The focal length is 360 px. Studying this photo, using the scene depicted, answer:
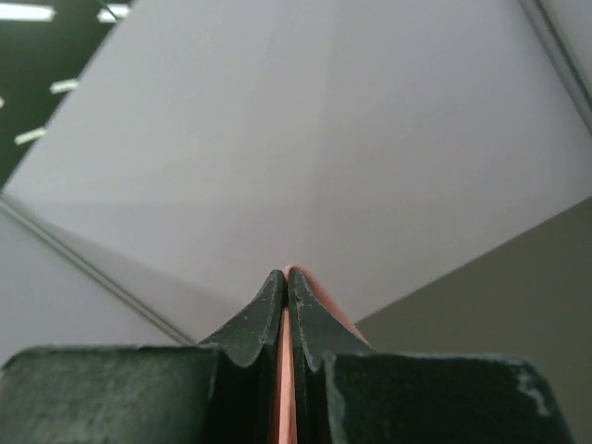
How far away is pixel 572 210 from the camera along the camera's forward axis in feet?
2.628

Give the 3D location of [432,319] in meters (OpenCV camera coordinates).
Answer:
(0.326, 0.225, 0.861)

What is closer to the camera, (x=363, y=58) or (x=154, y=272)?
(x=363, y=58)

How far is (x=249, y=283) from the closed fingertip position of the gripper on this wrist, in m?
0.913

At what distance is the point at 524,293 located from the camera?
73.8 cm

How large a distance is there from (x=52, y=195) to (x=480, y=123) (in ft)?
3.490

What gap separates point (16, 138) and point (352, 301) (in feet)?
6.688

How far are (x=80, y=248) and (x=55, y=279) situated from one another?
4.23 inches

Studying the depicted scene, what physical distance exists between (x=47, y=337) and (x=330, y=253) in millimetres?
765

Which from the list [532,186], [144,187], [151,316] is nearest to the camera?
[532,186]

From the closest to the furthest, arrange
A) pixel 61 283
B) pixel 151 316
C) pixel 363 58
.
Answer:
pixel 363 58 < pixel 61 283 < pixel 151 316

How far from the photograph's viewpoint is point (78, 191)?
94.0 centimetres

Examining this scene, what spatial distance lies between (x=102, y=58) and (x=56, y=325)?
0.688m

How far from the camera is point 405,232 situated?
90.0cm

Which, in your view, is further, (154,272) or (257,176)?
(154,272)

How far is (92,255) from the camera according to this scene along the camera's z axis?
1.051 metres

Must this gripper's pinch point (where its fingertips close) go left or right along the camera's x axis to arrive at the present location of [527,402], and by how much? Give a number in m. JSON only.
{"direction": "right", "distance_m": 0.024}

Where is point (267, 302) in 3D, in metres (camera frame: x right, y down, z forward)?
(-0.008, 0.022, 0.104)

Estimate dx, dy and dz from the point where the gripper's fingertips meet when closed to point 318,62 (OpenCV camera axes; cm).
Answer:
(4.9, -34.5, 57.1)

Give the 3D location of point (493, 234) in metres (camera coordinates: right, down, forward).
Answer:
(0.480, 0.023, 0.875)

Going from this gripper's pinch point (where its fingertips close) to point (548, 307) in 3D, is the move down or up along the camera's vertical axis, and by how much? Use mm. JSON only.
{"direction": "down", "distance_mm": 137}

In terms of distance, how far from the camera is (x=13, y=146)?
1952mm

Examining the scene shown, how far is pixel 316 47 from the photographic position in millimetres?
706

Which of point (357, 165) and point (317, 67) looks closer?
point (317, 67)

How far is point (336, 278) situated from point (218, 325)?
0.419m

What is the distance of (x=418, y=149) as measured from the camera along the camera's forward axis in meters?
0.788

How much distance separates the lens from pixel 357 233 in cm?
91.5
